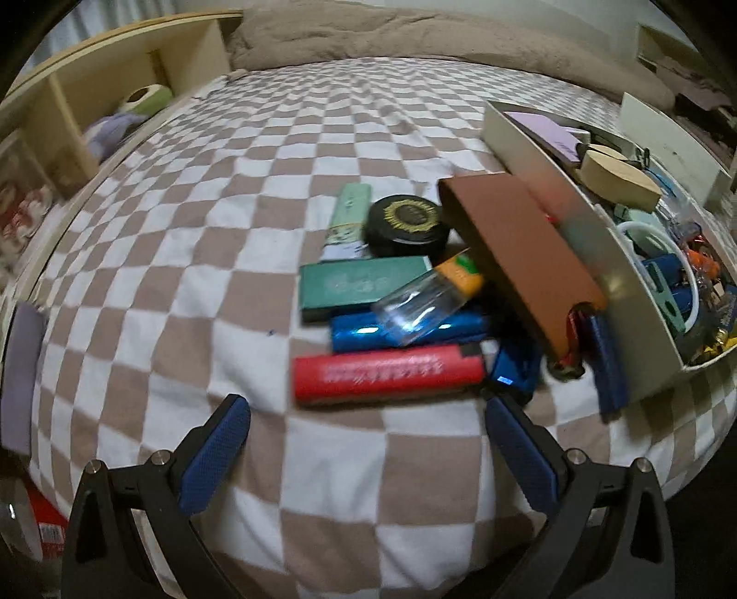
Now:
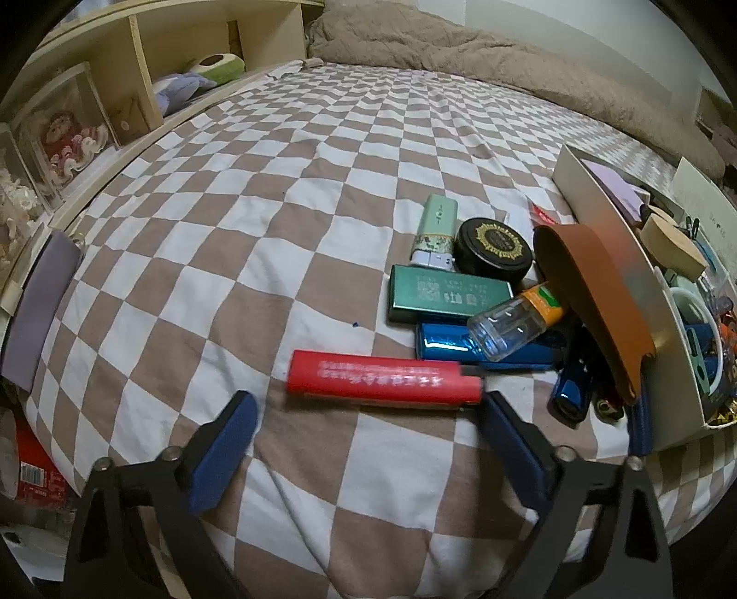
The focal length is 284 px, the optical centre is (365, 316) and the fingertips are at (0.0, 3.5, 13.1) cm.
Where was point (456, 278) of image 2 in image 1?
[365, 265]
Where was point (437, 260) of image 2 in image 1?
[345, 250]
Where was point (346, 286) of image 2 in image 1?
[262, 296]
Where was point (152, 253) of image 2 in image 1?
[101, 303]
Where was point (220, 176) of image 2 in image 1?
[151, 214]
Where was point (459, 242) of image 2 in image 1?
[369, 227]
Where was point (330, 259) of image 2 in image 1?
[246, 273]
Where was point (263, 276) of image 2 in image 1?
[189, 303]
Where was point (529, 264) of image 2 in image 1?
[446, 233]
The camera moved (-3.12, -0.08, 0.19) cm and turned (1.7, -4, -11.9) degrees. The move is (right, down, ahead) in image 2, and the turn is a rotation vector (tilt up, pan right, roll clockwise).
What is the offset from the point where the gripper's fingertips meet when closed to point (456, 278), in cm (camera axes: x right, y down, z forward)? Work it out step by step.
In image 1: (365, 265)
Lens distortion: small
With the camera's turn undone = (365, 265) rotated by (-1.7, 4, 11.9) degrees = (394, 277)
Parallax in x = 394 - 456 = -62 px
Pixels from centre = 394 - 365 = 29 px
Depth = (focal length * move right - pixels from centre * move ahead) / parallax = (284 * (-3.12) - 29 * 0.19) / (-62) = (-886.08 - 5.51) / (-62) = -891.59 / (-62) = 14.4 cm
Right of the camera ≈ 4.8 cm
Down from the camera ≈ -2.0 cm
From the fingertips = (right, down, depth) - fingertips = (4.8, -2.0, 14.4) - (0.0, 3.5, 13.1) = (4.8, -5.5, 1.3) cm
If I closed now, would that point be between the fingertips? no
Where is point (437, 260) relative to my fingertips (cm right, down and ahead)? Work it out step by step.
In image 1: (345, 250)
Lens distortion: small
With the camera's turn undone = (345, 250) rotated by (-1.7, 4, 11.9) degrees = (378, 258)
Parallax in x = 378 - 437 = -59 px
Pixels from centre = 378 - 365 = 13 px
Depth = (focal length * move right - pixels from centre * move ahead) / parallax = (284 * (-3.12) - 13 * 0.19) / (-59) = (-886.08 - 2.47) / (-59) = -888.55 / (-59) = 15.1 cm
Right of the camera ≈ 4.0 cm
Down from the camera ≈ -3.1 cm
From the fingertips = (right, down, depth) - fingertips = (4.0, -3.1, 15.1) - (0.0, 3.5, 13.1) = (4.0, -6.6, 2.0) cm
If I closed now, would that point be between the fingertips? no
